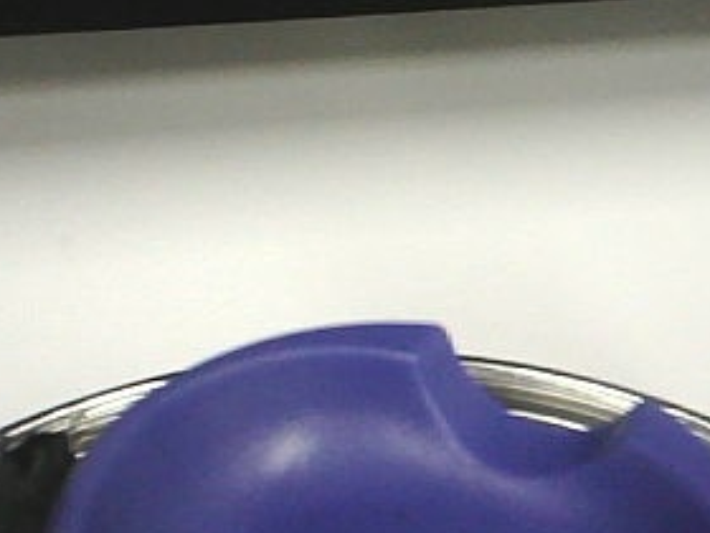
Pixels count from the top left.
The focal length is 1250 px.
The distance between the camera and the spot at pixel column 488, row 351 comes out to 16.9 in.
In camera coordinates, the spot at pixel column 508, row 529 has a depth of 4.3 in.
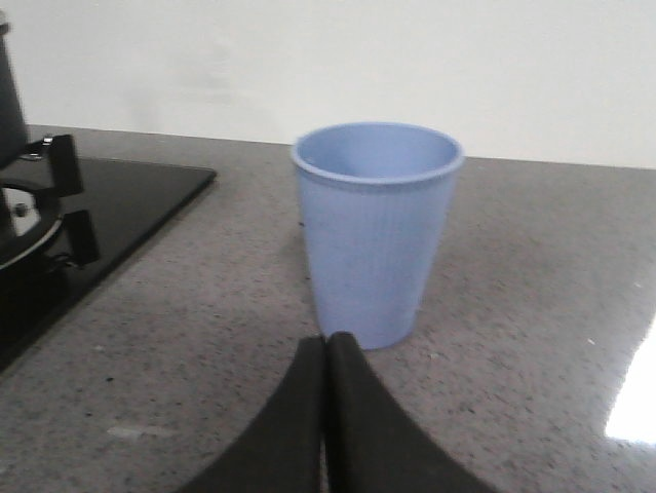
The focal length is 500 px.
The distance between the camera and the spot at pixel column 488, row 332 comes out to 11.2 in.
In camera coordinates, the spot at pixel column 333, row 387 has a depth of 3.6 in.
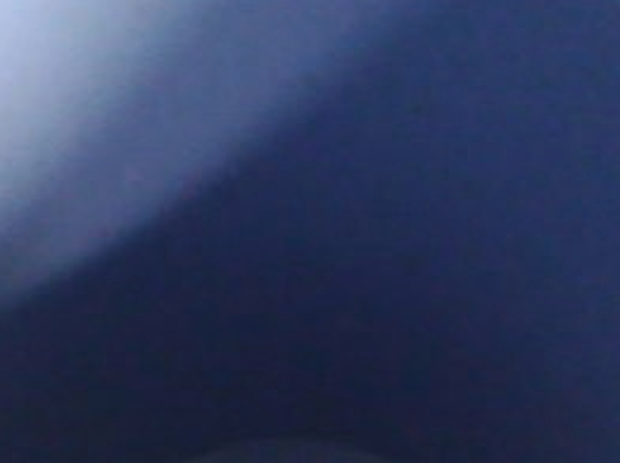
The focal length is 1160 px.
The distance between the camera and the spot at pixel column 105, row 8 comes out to 4.2 in.
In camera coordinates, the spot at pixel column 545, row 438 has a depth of 5.0 in.
